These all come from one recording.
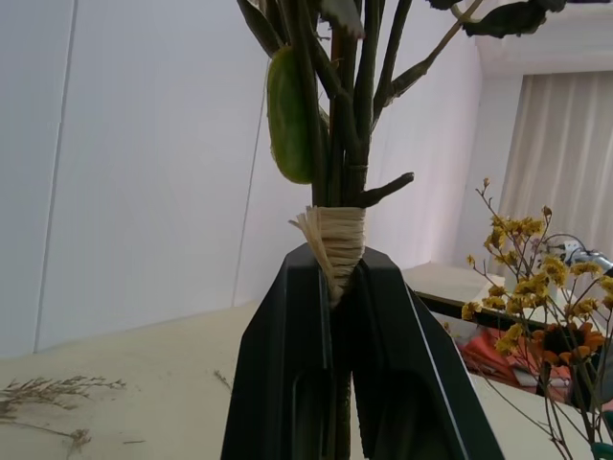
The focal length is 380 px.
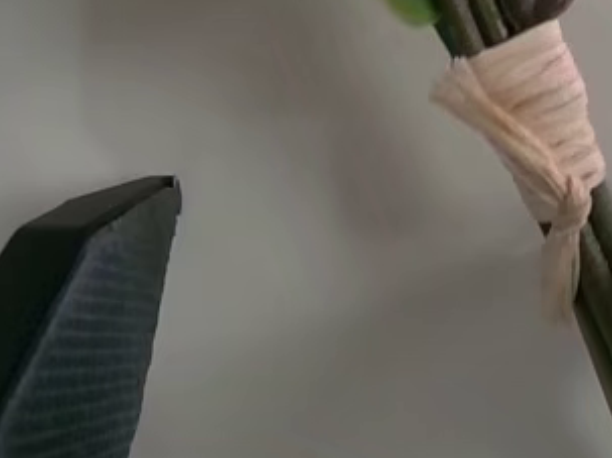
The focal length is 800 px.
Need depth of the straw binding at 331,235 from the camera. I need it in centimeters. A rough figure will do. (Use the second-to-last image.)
~8cm.
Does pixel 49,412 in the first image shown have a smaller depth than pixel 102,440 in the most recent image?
No.
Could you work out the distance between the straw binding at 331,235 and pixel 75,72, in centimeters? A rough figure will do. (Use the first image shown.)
~50cm.
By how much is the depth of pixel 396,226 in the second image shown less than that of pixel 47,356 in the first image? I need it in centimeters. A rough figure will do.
33cm.
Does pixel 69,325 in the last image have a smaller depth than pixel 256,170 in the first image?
Yes.
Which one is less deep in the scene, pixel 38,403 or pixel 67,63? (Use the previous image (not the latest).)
Pixel 38,403.
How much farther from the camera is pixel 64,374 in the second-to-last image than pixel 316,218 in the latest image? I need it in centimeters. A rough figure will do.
30cm.
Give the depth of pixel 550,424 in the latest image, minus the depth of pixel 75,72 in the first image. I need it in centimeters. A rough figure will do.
-34cm.
